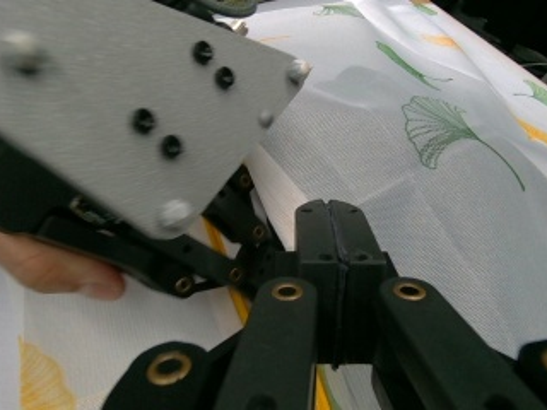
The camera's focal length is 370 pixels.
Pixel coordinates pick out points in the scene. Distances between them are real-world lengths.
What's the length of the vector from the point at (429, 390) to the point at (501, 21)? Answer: 202.4 cm
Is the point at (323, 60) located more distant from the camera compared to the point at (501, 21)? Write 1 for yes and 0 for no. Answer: 0
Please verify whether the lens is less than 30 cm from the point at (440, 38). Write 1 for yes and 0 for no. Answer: 0
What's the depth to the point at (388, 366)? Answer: 8.9 cm
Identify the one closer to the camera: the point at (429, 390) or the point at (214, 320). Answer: the point at (429, 390)
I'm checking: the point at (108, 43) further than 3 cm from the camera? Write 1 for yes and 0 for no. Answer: 1
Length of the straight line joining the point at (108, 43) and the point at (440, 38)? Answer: 40.0 cm
